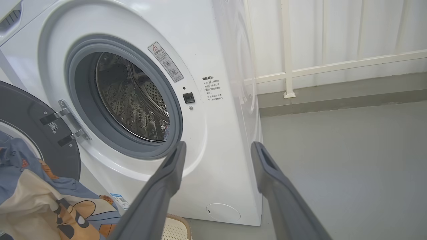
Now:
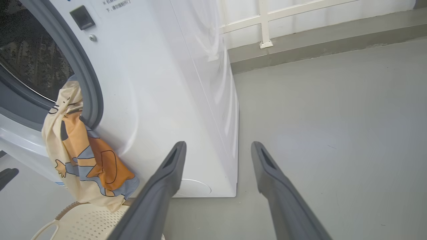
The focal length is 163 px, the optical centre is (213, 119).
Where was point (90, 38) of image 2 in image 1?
[189, 107]
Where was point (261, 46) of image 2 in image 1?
[285, 96]
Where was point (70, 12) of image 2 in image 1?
[183, 94]
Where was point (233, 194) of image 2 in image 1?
[258, 224]
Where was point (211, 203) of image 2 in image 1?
[239, 230]
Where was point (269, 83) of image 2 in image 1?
[291, 129]
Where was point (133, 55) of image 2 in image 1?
[214, 121]
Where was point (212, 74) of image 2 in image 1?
[251, 127]
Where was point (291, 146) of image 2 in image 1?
[310, 188]
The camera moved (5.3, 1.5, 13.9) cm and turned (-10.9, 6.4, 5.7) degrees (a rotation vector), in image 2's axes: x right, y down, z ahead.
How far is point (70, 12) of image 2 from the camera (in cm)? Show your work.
Same point in image 1: (183, 94)
Lens distortion: too large to triangulate
Depth ≈ 17.1 cm
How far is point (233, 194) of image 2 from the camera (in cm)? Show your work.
Same point in image 1: (258, 224)
Lens distortion: small
With the camera's turn undone = (258, 224) rotated by (10.9, -6.4, -5.7) degrees = (243, 179)
Parallax in y = 179 - 194 = -15 px
Pixels from centre = 179 - 119 = 60 px
Depth = (focal length · move down - pixels from centre · move ahead) / parallax = (163 · 1.5 - 60 · 13.9) / (-15) = (244.5 - 834) / (-15) = -589.5 / (-15) = 39.3 cm
